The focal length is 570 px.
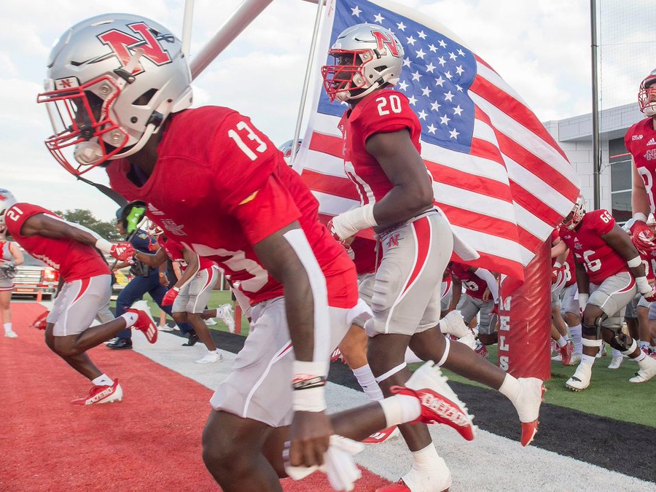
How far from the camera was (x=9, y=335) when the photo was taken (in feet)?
32.6

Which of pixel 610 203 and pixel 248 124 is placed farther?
pixel 610 203

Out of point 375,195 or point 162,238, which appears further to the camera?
point 162,238

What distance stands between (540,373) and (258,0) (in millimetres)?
5949

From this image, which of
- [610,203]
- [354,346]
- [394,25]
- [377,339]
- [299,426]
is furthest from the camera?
[610,203]

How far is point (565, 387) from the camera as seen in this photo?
18.7 feet

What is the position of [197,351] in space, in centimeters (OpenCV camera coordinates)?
(-194, 157, 855)

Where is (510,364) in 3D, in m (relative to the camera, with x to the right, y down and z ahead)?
(1.64, 1.07, 5.13)

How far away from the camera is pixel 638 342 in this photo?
24.5 feet

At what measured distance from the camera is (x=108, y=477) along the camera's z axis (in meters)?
2.93

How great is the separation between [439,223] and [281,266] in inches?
54.0

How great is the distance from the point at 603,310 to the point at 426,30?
11.2 ft

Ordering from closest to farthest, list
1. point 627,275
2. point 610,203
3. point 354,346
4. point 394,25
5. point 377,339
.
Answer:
point 377,339
point 354,346
point 394,25
point 627,275
point 610,203

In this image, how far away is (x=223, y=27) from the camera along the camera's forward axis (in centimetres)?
857

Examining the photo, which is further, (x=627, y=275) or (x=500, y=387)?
(x=627, y=275)

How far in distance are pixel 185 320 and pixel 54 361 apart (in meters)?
1.66

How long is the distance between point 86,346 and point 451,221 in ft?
10.5

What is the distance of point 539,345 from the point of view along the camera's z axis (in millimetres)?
5051

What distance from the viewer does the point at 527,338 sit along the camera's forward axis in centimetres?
506

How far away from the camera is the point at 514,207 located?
4983 mm

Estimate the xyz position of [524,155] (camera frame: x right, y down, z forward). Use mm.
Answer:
(1772, -815, 5157)

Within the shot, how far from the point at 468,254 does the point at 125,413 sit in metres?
2.92

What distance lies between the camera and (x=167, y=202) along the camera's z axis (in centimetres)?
182
